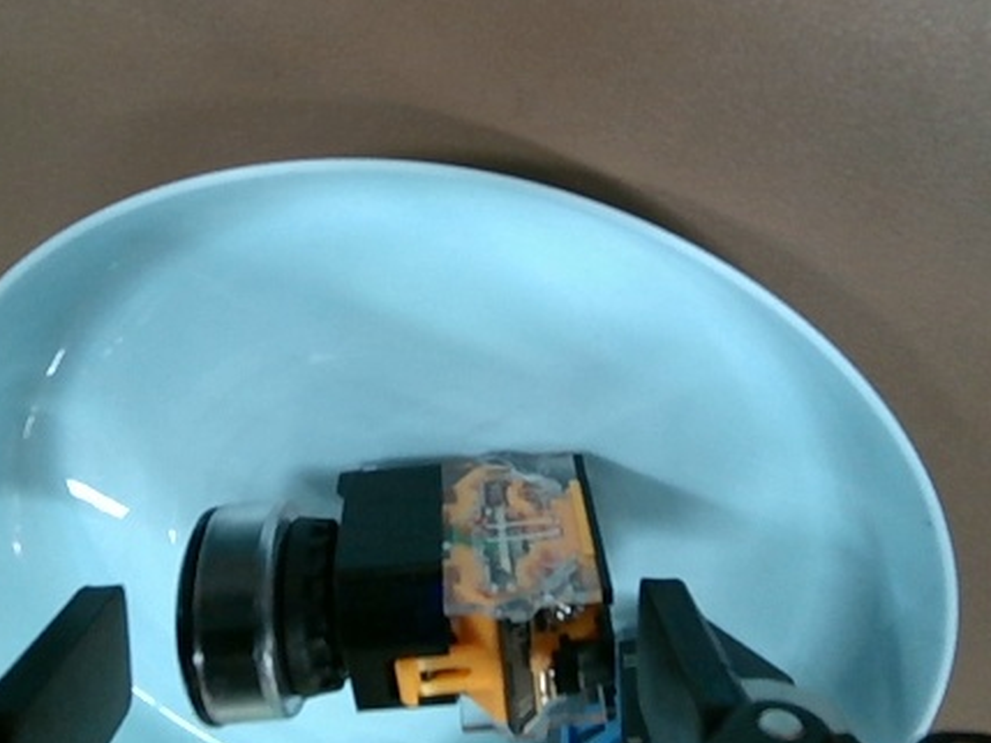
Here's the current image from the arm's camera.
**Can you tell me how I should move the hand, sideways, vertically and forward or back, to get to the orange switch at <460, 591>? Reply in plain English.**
You'd move 1.3 cm right, 1.7 cm up and 3.1 cm back.

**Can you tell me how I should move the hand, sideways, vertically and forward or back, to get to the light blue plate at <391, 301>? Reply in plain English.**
You'd move 0.2 cm right, 5.7 cm up and 0.8 cm back.

